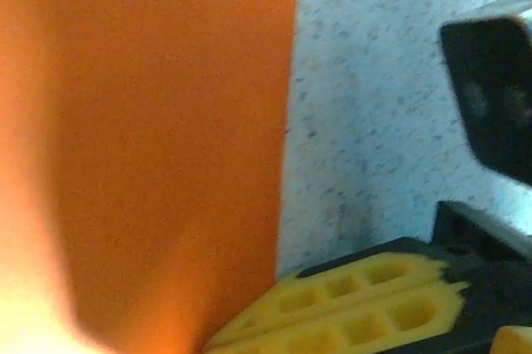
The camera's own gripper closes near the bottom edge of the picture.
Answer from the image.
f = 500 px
Identify whether the orange sheet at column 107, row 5 is left or right of the gripper in the image. Answer: Left
Still short of the orange sheet after the jaws advance 2.8 inches straight ahead? Answer: No
